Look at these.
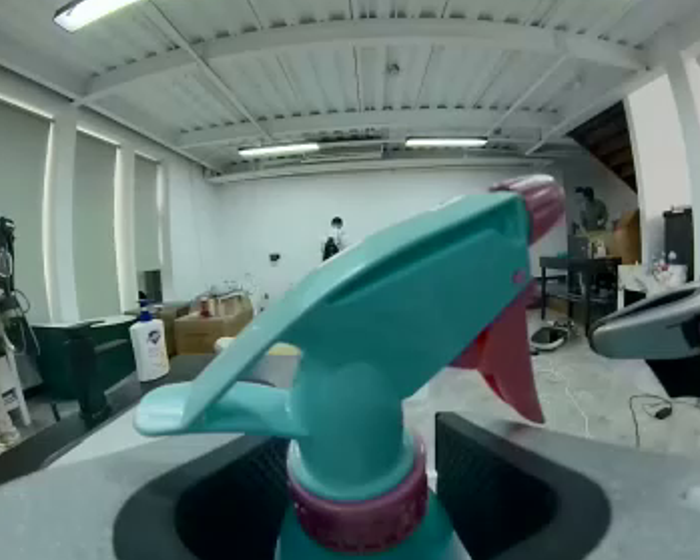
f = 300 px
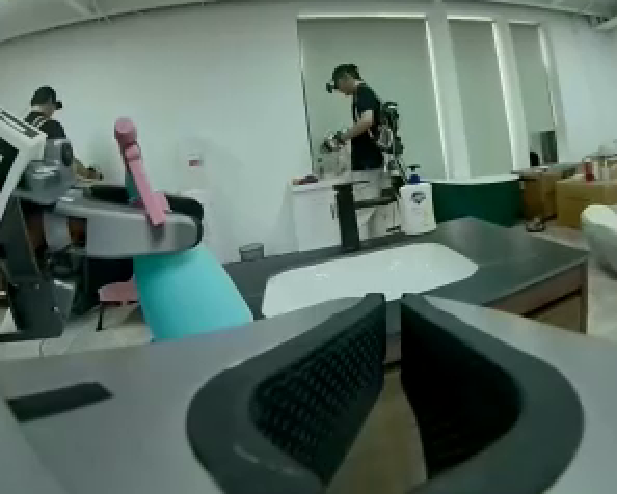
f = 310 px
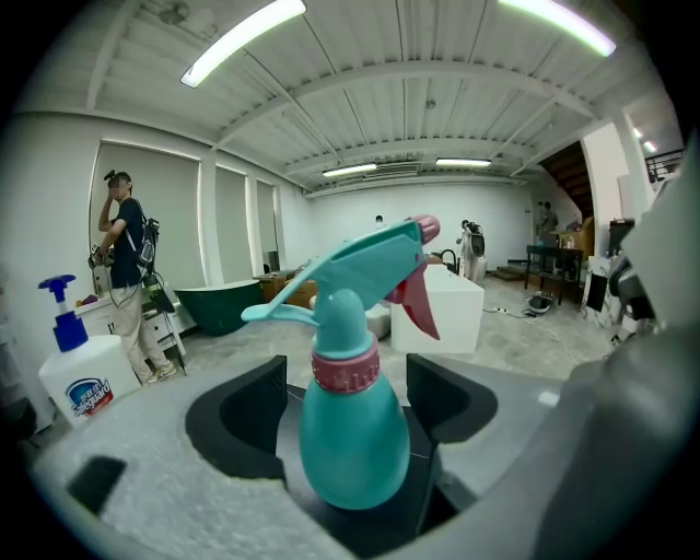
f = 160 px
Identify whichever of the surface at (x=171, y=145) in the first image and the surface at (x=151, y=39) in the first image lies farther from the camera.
The surface at (x=171, y=145) in the first image.
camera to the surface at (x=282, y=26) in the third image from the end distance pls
2.06 m.
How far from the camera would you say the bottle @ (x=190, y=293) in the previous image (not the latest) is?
0.26 m.
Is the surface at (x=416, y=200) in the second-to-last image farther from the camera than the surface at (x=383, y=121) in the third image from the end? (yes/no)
No.
